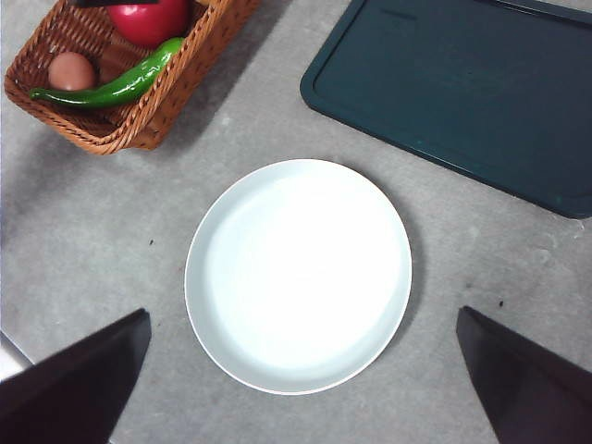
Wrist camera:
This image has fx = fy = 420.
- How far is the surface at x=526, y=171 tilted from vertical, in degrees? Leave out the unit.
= 88
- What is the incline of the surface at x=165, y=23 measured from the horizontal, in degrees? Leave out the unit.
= 78
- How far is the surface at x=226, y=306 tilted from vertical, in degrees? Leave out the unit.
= 86
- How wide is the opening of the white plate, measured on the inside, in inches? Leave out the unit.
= 7
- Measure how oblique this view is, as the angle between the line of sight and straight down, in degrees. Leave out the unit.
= 24
